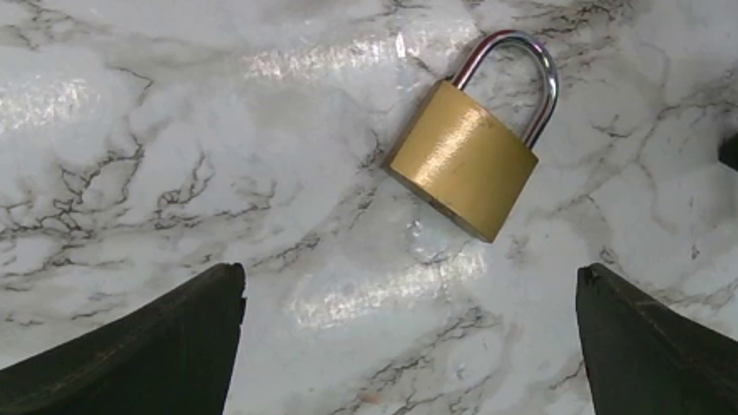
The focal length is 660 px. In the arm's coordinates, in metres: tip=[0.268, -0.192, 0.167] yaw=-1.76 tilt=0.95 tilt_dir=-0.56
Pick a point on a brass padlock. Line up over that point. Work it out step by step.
Brass padlock: at (456, 156)
Spot straight below the gripper: (262, 235)
Offset right in the image: about 0.085 m
Offset up in the image: about 0.035 m
Image right, in the arm's axes = (cos(yaw), sin(yaw)) = (cos(-1.76), sin(-1.76)) = (-0.188, -0.982)
Image up, in the arm's axes = (-sin(yaw), cos(yaw)) = (0.982, -0.188)
Move = offset right * image right + offset up * image up = 0.085 * (-0.188, -0.982) + 0.035 * (0.982, -0.188) = (0.018, -0.090) m
New position = tip + move = (0.268, -0.192) + (0.018, -0.090) = (0.286, -0.282) m
Length of the move = sqrt(0.018^2 + (-0.090)^2) = 0.092 m
Lined up before moving (within 0.02 m)? 0.092 >= 0.02, so no
